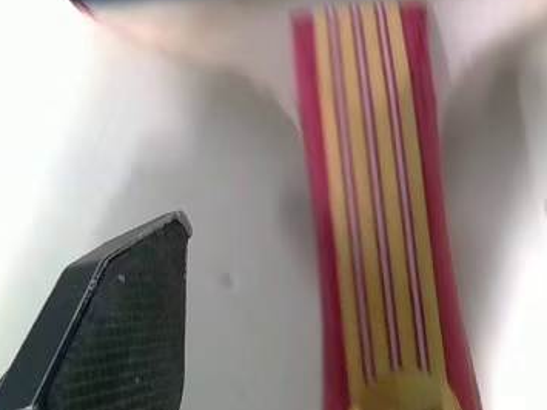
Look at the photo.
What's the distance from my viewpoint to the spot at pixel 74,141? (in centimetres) 12.9
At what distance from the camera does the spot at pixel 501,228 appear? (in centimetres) 12.2
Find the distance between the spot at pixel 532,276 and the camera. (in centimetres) 12.2
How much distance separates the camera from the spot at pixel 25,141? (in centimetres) 12.9
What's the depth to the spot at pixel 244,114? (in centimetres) 12.6
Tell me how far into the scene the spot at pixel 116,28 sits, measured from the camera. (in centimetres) 12.7
